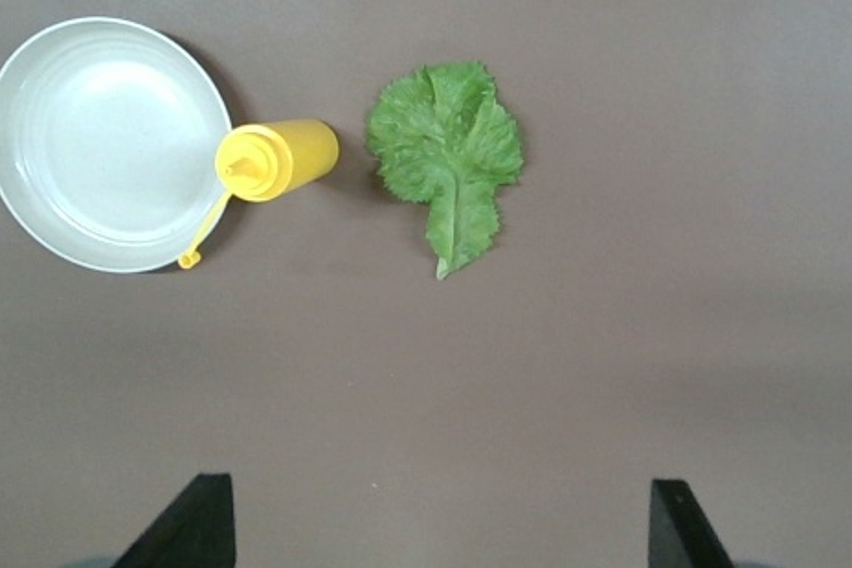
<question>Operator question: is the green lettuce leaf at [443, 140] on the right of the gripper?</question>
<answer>No</answer>
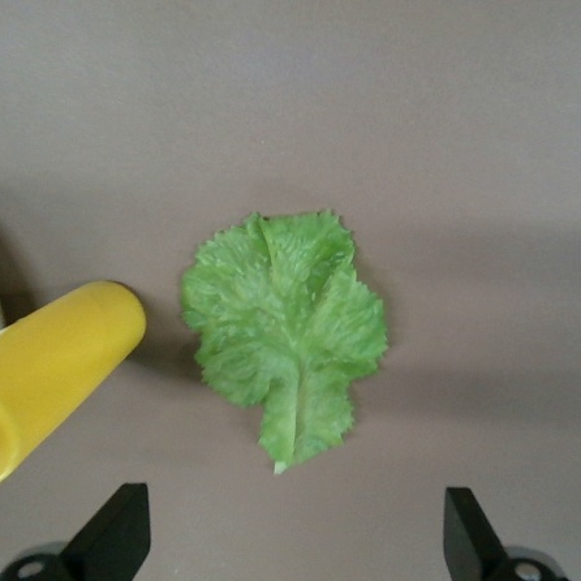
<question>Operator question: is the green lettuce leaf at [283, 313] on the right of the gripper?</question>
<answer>No</answer>
